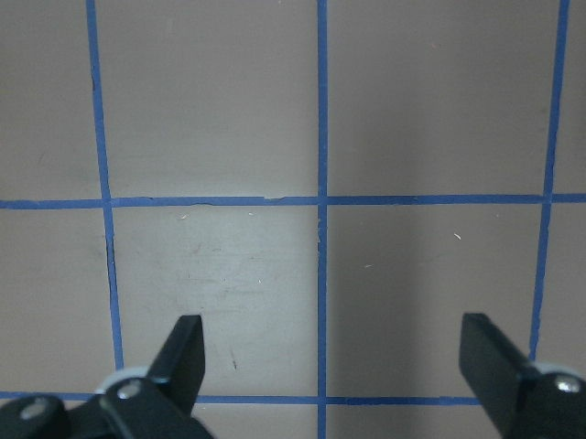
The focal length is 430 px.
what is distance of the surface at [185, 14] to the camera
(in inches)
17.3
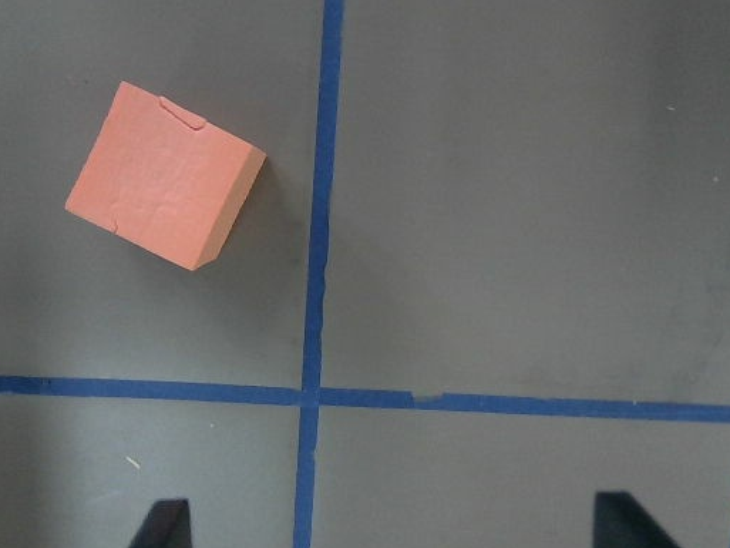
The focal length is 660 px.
what is distance of the surface at [70, 524] to the camera
(in inches)
13.9
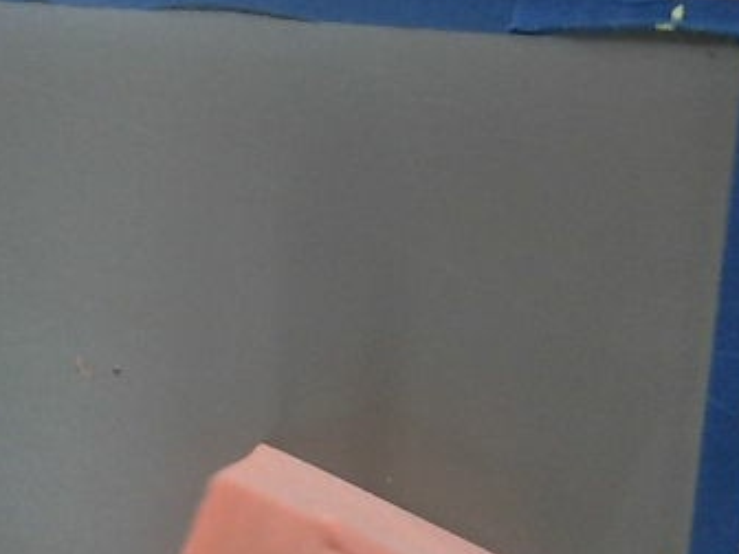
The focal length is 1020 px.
what is distance of the surface at [550, 522] to the camera
(in inches)
7.9
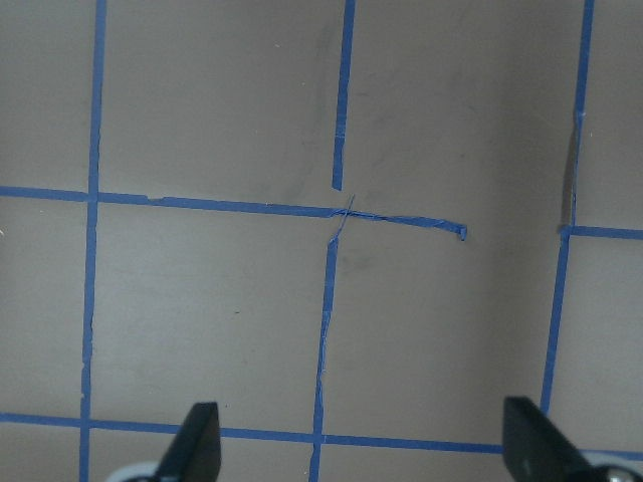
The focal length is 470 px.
what is distance of the surface at [260, 208] to the camera
(in inches)
18.6
